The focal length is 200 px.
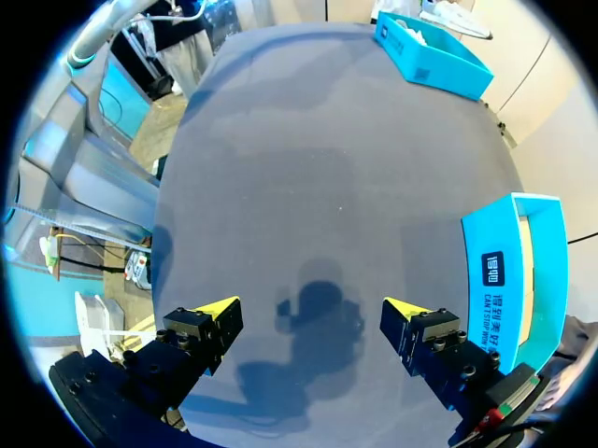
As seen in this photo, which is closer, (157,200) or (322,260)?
(322,260)

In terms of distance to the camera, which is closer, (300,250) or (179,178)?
(300,250)

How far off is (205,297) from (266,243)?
0.506 feet

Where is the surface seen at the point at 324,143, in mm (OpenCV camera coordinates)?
(24, -165, 350)

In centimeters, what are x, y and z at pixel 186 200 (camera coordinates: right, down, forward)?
(-25.8, -6.1, 34.1)

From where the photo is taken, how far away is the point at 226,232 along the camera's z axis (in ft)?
1.06

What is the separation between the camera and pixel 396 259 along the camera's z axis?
298 mm

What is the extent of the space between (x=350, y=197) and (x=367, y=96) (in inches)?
10.84

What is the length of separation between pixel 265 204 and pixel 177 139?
0.33 meters

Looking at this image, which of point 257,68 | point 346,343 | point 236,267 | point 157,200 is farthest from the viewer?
point 257,68

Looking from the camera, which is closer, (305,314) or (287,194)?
(305,314)

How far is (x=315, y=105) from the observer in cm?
37.4

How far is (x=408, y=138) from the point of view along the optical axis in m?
0.34

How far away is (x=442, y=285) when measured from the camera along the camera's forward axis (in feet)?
0.93

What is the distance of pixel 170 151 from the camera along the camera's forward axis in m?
0.38

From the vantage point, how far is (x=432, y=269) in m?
0.29

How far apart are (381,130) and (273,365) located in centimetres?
49.0

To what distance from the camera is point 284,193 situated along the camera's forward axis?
1.086 ft

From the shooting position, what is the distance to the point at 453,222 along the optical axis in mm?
304

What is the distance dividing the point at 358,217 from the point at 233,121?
1.151 ft

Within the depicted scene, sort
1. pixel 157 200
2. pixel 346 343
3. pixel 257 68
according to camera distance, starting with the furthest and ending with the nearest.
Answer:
pixel 257 68, pixel 157 200, pixel 346 343

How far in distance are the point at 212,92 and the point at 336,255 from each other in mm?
560

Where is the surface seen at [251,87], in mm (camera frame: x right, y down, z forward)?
(-161, -380, 405)
